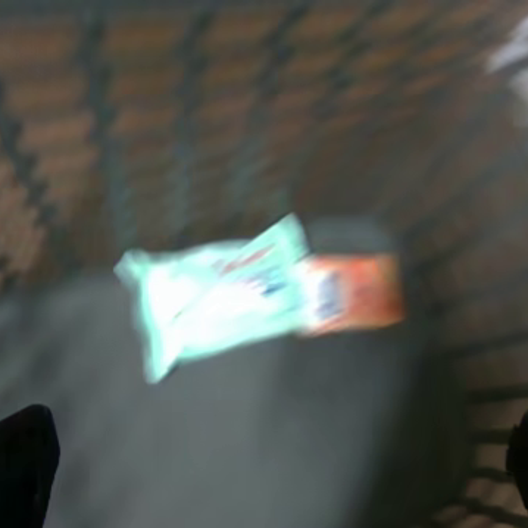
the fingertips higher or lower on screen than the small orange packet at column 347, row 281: lower
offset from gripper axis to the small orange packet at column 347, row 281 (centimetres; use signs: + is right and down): (4.7, 9.0)
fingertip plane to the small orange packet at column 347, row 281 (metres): 0.234
